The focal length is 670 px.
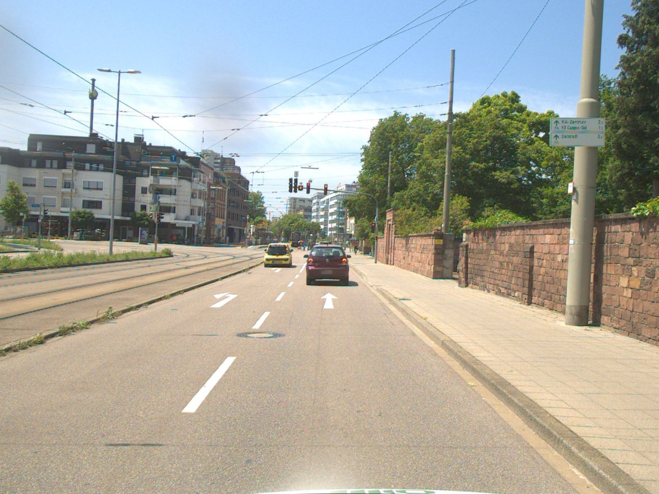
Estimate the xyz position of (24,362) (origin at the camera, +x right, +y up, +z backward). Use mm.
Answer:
(-3769, -1355, -8327)

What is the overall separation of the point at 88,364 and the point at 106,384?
1265 mm

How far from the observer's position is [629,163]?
22826mm

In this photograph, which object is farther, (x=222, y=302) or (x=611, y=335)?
(x=222, y=302)

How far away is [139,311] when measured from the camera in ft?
47.2

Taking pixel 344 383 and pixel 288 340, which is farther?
pixel 288 340

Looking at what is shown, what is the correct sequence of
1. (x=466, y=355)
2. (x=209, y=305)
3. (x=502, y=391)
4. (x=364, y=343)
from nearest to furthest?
(x=502, y=391) < (x=466, y=355) < (x=364, y=343) < (x=209, y=305)

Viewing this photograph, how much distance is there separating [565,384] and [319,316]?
25.1 ft

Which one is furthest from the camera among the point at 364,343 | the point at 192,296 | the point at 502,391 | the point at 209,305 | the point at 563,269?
the point at 192,296

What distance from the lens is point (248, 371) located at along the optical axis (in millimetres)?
7881

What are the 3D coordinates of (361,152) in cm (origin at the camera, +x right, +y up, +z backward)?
(334, 937, -6922)

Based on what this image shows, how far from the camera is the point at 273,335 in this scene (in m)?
10.8

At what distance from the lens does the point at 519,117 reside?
190ft

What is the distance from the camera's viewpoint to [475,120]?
175 ft

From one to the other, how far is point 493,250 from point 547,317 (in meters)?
7.50

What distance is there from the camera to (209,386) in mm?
6880

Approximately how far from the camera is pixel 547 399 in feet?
19.6

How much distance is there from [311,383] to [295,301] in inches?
397

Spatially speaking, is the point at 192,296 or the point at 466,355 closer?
the point at 466,355

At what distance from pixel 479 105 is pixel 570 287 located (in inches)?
1923

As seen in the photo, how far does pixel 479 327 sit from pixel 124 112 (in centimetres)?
2759

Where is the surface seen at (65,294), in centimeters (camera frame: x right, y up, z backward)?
(-666, -113, -1694)

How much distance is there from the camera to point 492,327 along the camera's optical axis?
442 inches
